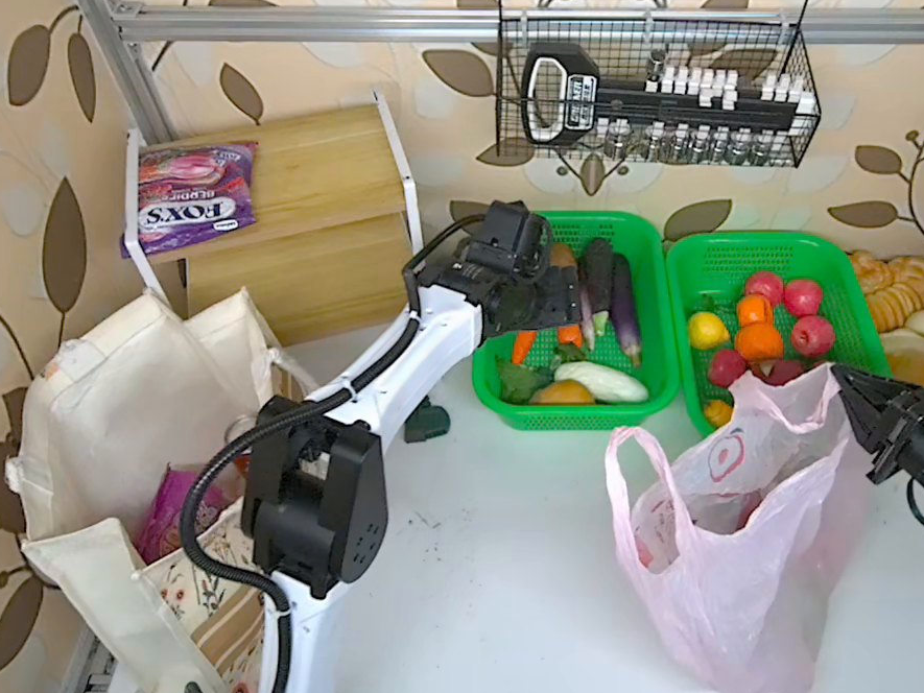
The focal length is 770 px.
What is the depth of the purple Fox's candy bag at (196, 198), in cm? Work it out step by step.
Endpoints: (136, 198), (255, 198)
Physical size ~ 12.1 cm
Size in pixels = 255 - 136 = 119 px
Depth = focal length * physical size / size in pixels = 770 * 12.1 / 119 = 78.3 cm
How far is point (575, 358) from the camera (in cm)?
109.6
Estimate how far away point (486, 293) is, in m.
0.681
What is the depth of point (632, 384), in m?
1.032
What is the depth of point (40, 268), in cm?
83.6
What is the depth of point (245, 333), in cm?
79.6
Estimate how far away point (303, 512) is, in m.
0.554
